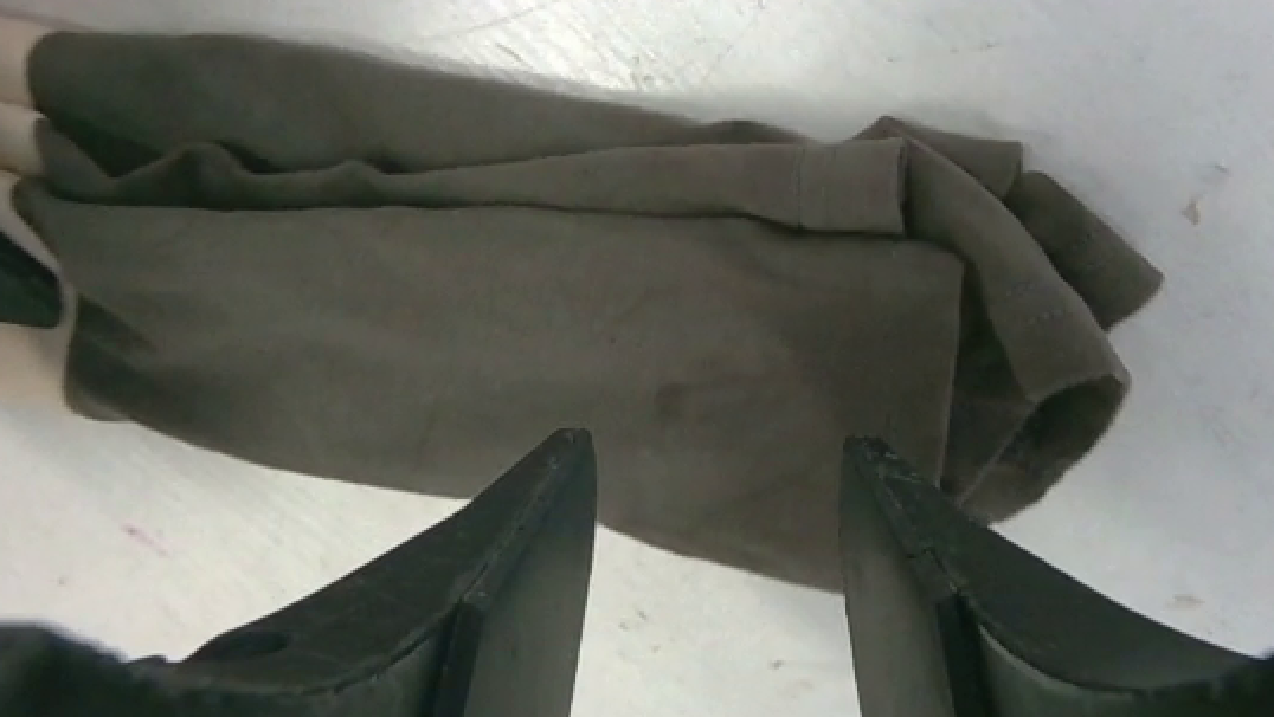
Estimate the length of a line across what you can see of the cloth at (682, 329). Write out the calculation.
Physical size ≈ 20.9 cm
Edge pixels: (48, 250), (1127, 386)
Size in the image = √((1127 - 48)² + (386 - 250)²) = 1088 px
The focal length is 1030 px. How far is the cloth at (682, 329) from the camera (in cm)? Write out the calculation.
Depth = focal length × physical size / size in the image = 1030 × 20.9 / 1088 = 19.8 cm
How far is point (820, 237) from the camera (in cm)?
18.9
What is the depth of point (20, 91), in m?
0.201
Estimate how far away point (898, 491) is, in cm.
11.5
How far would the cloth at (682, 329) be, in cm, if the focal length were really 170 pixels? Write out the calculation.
Depth = focal length × physical size / size in the image = 170 × 20.9 / 1088 = 3.3 cm
